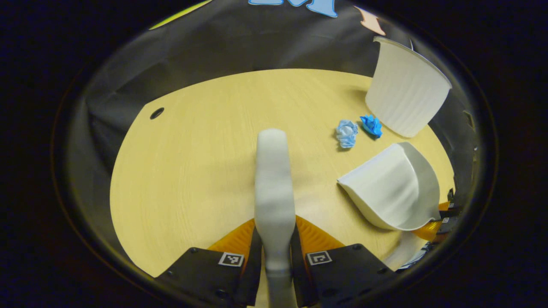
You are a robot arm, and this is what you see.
1. Is the spot at pixel (228,202) farther from the camera than the spot at pixel (244,258), or is it the other way around?
spot at pixel (228,202)
2. What's the length of the vector from the spot at pixel (367,178) to the spot at pixel (228,202)? Measure in metres.
0.216
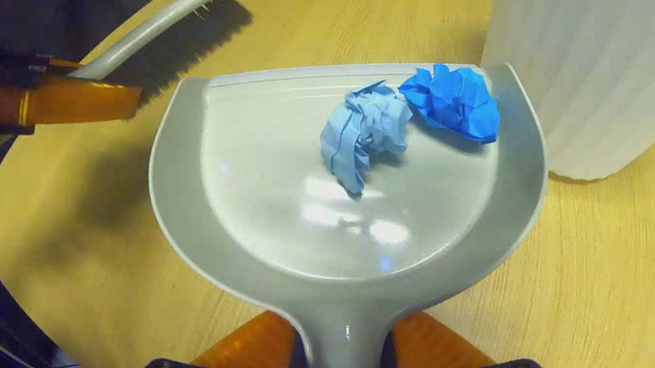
3. Is the spot at pixel (304,283) farther from the camera than the spot at pixel (270,126), or is it the other way around?
spot at pixel (270,126)
4. What's the length of the vector from the spot at pixel (304,283) to the spot at pixel (270,126)? Measure in metres.
0.102
